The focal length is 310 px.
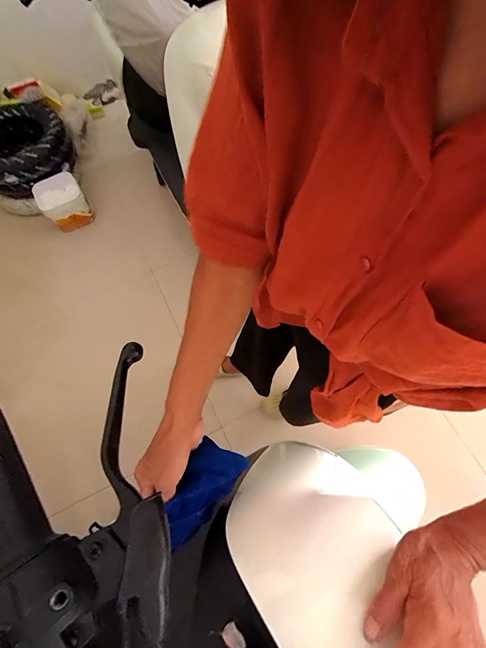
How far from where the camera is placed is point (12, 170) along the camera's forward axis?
1.442 meters

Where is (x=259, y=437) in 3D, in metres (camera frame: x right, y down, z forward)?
(0.062, 0.435, 1.175)

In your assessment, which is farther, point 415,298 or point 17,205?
point 17,205

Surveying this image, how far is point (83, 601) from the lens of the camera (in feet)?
0.562

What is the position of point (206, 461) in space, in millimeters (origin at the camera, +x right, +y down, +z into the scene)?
(-45, 169, 377)

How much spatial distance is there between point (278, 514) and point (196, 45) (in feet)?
2.873

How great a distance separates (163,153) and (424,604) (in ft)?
5.119

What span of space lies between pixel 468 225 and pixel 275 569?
35.1cm

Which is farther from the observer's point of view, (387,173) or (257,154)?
(257,154)

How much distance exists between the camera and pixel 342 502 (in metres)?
0.362

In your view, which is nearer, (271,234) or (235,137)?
(235,137)

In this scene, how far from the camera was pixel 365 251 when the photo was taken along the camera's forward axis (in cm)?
22.3

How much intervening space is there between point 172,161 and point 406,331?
145.5cm

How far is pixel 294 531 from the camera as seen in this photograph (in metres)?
0.338

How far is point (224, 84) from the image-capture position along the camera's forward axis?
0.240 m

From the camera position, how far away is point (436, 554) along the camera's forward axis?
0.897ft

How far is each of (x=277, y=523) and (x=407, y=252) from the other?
31.5 centimetres

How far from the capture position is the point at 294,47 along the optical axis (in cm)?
17.0

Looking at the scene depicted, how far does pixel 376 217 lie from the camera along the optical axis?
19.6 centimetres

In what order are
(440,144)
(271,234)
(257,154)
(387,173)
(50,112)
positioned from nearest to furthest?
(440,144), (387,173), (257,154), (271,234), (50,112)

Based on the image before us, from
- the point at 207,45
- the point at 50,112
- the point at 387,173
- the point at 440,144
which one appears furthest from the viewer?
the point at 50,112

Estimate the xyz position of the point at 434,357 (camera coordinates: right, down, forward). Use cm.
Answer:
(12.5, 2.2, 20.0)

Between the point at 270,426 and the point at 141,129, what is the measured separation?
1325 millimetres
